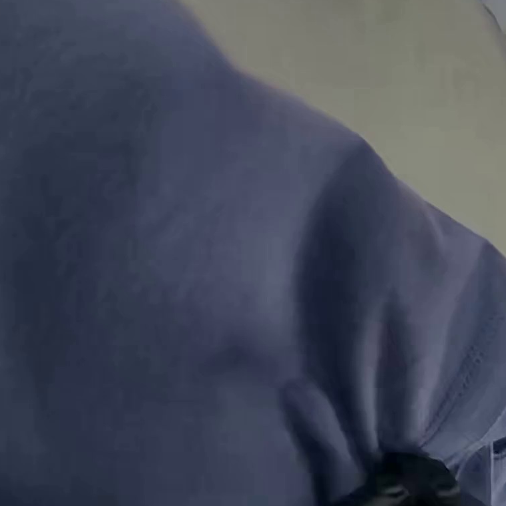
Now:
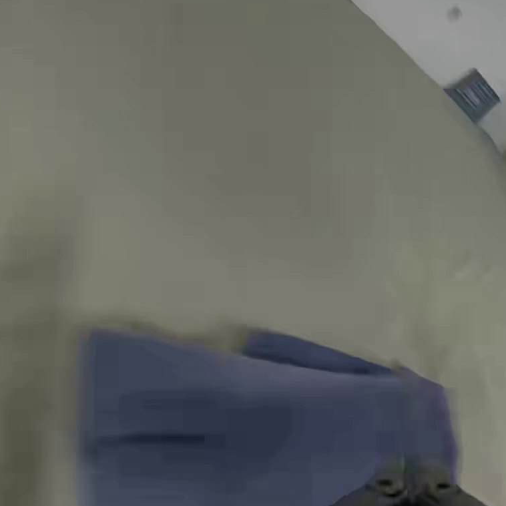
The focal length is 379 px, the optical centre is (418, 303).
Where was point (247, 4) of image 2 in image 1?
out of view
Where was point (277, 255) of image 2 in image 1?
out of view
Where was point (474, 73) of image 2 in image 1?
out of view
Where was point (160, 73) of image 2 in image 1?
out of view
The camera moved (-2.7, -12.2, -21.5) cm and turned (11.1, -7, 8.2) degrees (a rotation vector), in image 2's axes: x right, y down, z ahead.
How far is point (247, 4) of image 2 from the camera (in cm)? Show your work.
Same point in image 1: out of view, so can't triangulate
Estimated depth ≈ 36.4 cm
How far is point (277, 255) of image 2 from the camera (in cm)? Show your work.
Same point in image 1: out of view, so can't triangulate
Estimated depth ≈ 26.6 cm
